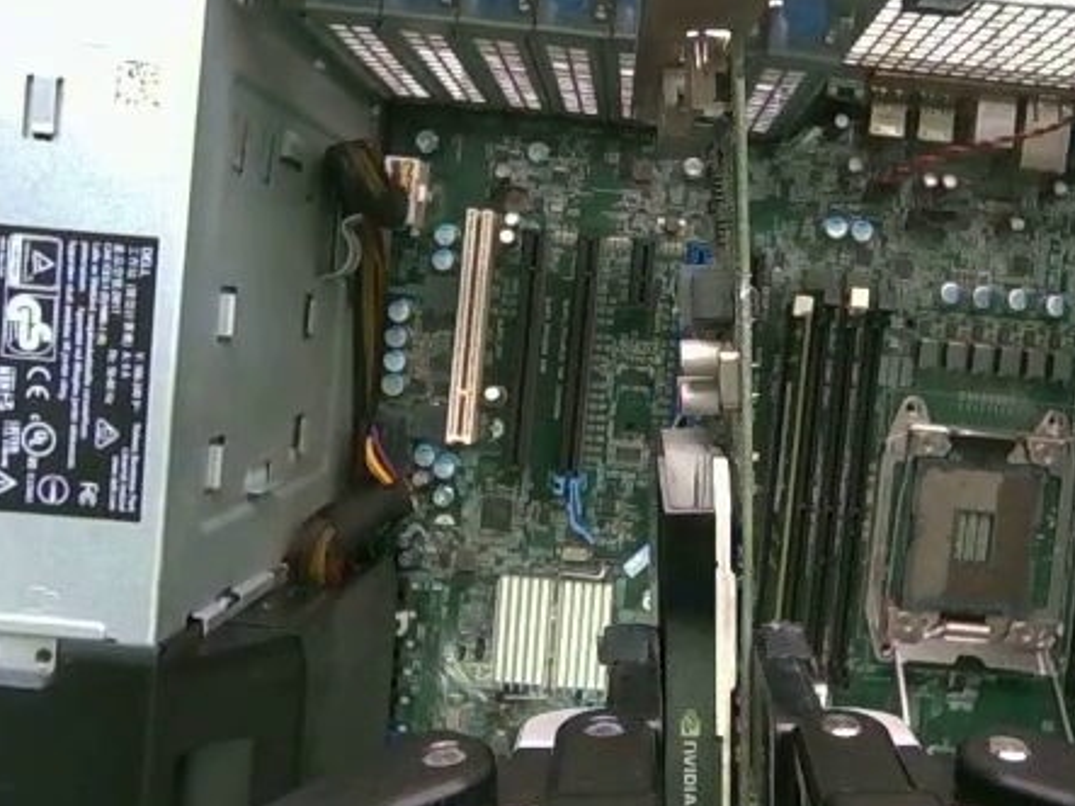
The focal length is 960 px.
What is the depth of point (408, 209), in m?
0.334
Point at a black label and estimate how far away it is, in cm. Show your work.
Location: (35, 382)
Endpoints: (25, 511), (45, 230)
Span in the image = sqrt((45 - 25)^2 + (511 - 230)^2) = 282 px
Physical span ≈ 6.3 cm
Distance from the camera = focal length * physical span / span in the image = 960 * 6.3 / 282 = 21.4 cm
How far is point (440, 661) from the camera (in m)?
0.359
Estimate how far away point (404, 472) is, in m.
0.324
